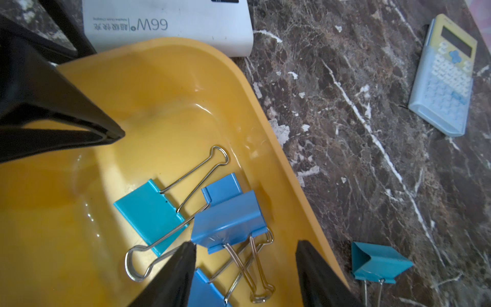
- How far back from the lens is the teal binder clip at pixel (x=150, y=210)? Reply in plain English.
- It's 5.6 inches away.
- the move, not forward, that aims the claw at the blue-yellow calculator at pixel (x=446, y=79)? Reply in plain English.
- Move 10.9 inches right and 2.7 inches up.
- Would you say the teal binder clip at pixel (x=150, y=210) is left or right of the gripper? Reply in plain English.
- That's left.
- Teleop check — nudging the hand 20 inches forward, would it still be short of the blue-yellow calculator at pixel (x=446, y=79)?
- No.
